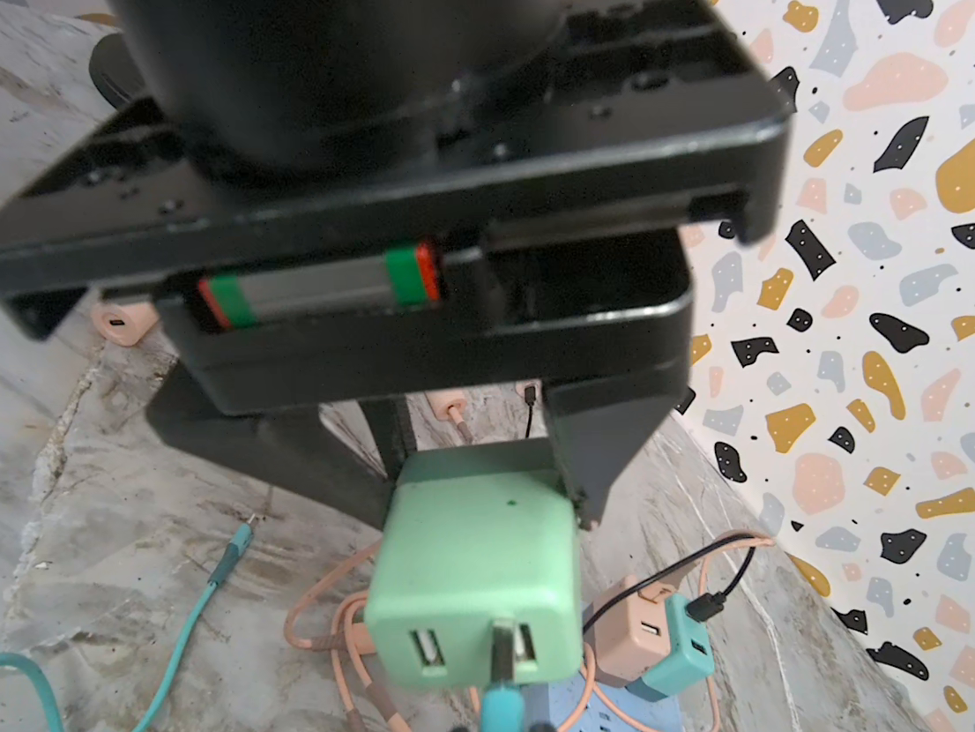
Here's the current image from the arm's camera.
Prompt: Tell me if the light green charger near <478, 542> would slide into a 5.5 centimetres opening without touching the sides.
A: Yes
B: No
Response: A

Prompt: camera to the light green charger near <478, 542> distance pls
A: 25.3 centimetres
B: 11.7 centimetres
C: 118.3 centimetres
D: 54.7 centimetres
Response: B

